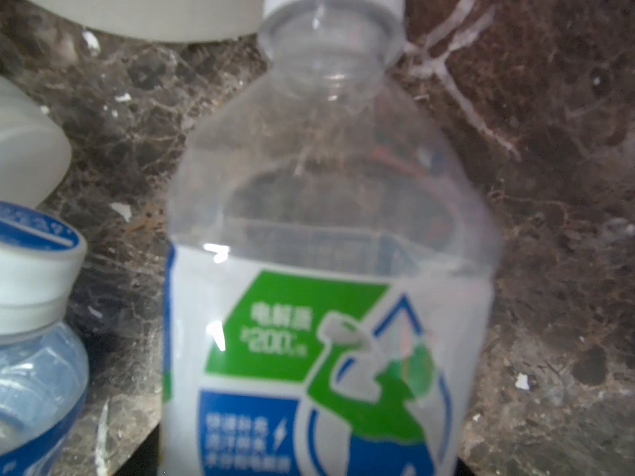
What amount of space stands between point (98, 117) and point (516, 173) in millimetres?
156

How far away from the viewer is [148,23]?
78 mm

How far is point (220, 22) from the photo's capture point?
82 millimetres

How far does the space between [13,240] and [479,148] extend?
145mm

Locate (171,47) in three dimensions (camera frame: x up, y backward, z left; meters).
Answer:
(0.062, -0.090, 0.051)

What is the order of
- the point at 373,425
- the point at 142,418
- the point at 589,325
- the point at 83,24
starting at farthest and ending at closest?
the point at 589,325 → the point at 142,418 → the point at 83,24 → the point at 373,425

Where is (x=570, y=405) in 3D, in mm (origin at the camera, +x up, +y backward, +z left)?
(-69, -128, -111)

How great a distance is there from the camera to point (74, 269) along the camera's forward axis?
2.61 inches

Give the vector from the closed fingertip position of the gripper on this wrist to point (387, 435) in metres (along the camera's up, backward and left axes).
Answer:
(0.020, 0.043, -0.024)

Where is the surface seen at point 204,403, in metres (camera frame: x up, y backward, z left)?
(-0.027, -0.044, 0.020)

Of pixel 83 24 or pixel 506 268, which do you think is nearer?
pixel 83 24

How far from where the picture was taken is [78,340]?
0.086 metres

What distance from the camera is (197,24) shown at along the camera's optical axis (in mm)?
81

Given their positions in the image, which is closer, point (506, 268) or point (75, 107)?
point (75, 107)

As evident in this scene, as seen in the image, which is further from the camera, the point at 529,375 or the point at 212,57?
the point at 529,375

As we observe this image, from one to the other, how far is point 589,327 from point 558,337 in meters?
0.013

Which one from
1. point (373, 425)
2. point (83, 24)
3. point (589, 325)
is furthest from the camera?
point (589, 325)

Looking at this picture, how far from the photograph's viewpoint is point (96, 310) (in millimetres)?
96

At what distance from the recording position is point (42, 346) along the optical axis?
0.225 ft

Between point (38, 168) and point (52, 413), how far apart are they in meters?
0.066

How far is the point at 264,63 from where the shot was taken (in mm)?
94

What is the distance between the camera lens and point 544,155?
11.2cm

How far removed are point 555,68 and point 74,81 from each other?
0.172 m

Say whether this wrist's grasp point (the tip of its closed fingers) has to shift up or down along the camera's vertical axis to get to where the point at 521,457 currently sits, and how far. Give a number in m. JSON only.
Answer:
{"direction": "down", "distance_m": 0.040}

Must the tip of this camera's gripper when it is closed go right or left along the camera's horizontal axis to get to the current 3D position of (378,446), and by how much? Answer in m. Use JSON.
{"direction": "right", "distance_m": 0.022}

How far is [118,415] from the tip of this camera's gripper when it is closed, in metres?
0.076

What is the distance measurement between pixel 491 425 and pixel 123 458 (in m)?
0.162
